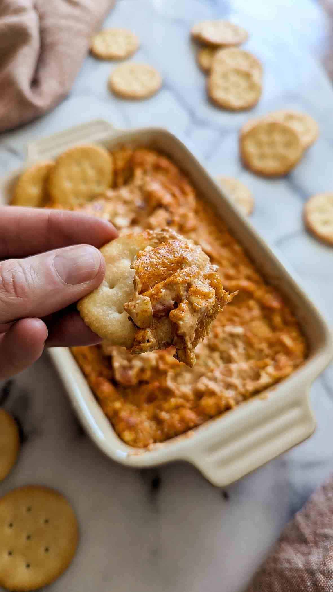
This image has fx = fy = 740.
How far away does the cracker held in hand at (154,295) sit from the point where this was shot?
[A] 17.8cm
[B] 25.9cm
B

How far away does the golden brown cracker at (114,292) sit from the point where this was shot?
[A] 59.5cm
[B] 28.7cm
B

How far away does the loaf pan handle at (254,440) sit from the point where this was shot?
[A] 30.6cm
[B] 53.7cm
A

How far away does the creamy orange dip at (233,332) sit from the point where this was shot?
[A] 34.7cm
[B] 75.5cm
A

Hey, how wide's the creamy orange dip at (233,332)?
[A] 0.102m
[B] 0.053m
A

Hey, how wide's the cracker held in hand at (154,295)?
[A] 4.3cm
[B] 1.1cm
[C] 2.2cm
A

